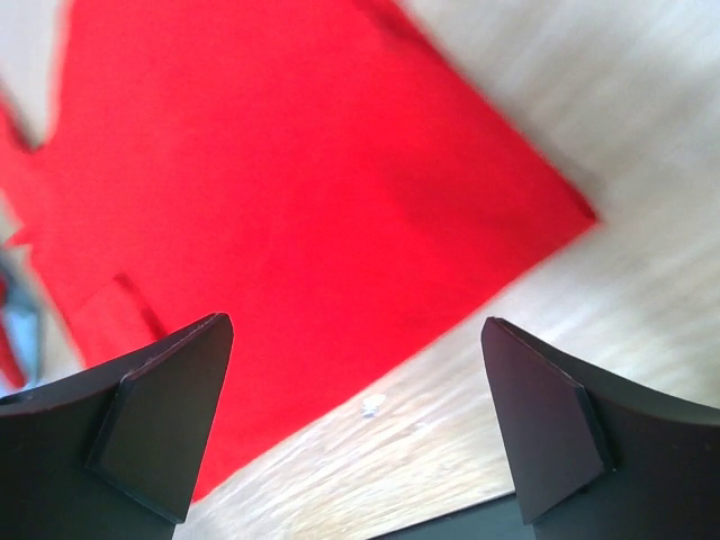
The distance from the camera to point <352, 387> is 306 mm.
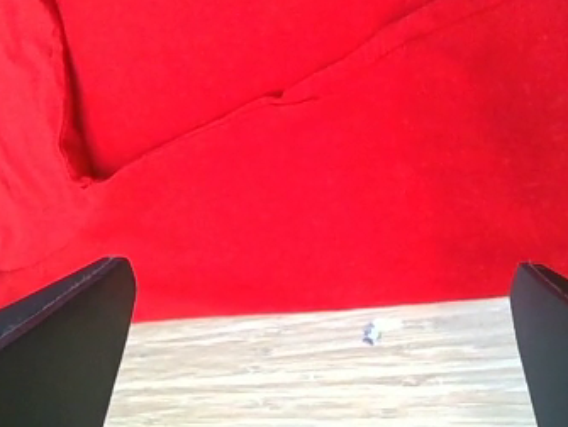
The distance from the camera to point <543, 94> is 239 mm.
